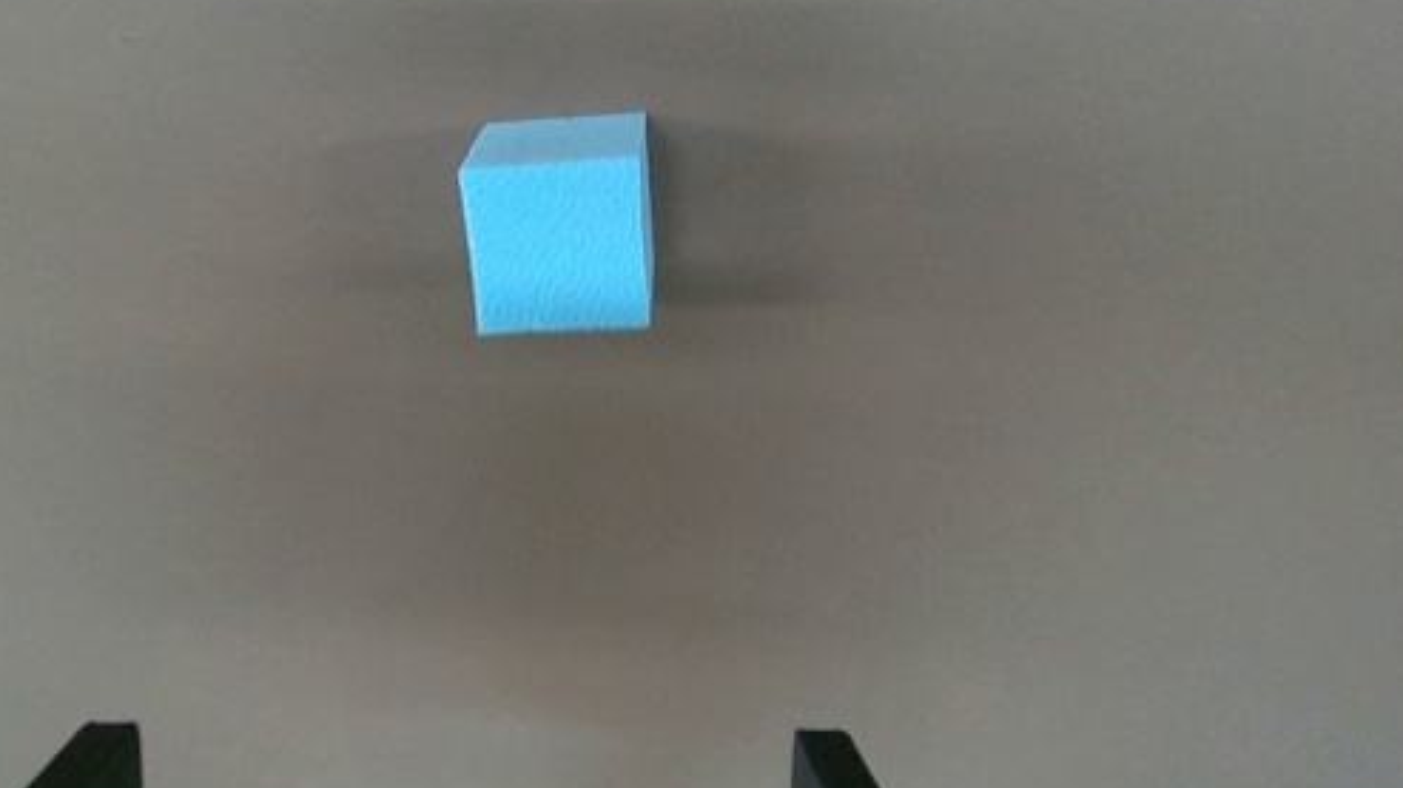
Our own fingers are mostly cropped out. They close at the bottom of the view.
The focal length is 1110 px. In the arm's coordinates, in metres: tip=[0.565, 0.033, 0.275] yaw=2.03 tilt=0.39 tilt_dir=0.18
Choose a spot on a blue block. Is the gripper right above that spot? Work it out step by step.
Blue block: at (562, 226)
Where the gripper would land: (582, 229)
Gap right in the image ~ -0.007 m
Gap up in the image ~ 0.001 m
Image right, in the arm's axes = (cos(yaw), sin(yaw)) = (cos(2.03), sin(2.03)) = (-0.443, 0.896)
Image up, in the arm's axes = (-sin(yaw), cos(yaw)) = (-0.896, -0.443)
Move = gap right * image right + gap up * image up = -0.007 * (-0.443, 0.896) + 0.001 * (-0.896, -0.443) = (0.002, -0.007) m
Goal = tip + move = (0.565, 0.033) + (0.002, -0.007) = (0.567, 0.026) m
Distance to move = sqrt(0.002**2 + (-0.007)**2) = 0.007 m
Lined up (within 0.02 m)? 0.007 < 0.02, so yes
